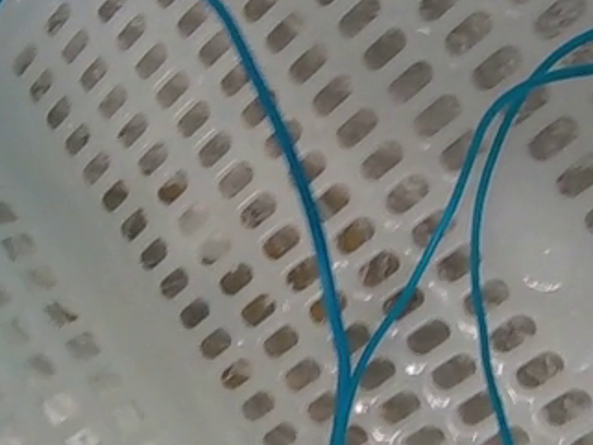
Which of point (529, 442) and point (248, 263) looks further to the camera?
point (248, 263)

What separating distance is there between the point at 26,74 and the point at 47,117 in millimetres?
14

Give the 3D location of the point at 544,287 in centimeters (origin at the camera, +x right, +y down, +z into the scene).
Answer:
(5.2, 1.4, 15.2)

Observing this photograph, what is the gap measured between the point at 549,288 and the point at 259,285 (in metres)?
0.068

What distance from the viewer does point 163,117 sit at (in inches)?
7.22

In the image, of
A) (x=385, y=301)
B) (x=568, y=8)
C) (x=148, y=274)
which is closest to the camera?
(x=568, y=8)

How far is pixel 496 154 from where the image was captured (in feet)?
0.503

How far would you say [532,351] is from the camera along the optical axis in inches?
6.08

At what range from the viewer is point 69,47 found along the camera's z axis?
194 millimetres

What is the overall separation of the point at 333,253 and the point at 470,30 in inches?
2.30

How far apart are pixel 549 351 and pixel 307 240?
0.059m

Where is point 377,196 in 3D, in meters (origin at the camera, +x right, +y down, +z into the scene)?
(0.018, -0.006, 0.164)

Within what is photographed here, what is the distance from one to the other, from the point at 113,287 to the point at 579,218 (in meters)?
0.116

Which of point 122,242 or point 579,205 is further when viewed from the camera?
point 122,242

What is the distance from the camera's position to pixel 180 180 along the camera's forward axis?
18.4 centimetres

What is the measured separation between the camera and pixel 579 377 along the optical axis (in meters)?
0.151

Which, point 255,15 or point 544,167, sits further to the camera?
point 255,15

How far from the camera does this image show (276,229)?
0.175 metres

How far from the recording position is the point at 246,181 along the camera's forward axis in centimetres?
17.7

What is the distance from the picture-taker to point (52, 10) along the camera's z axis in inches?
7.68

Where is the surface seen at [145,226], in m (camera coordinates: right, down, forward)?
(-0.040, 0.001, 0.189)

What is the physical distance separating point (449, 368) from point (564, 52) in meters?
0.072

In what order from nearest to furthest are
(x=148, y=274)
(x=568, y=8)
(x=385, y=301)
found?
(x=568, y=8)
(x=385, y=301)
(x=148, y=274)
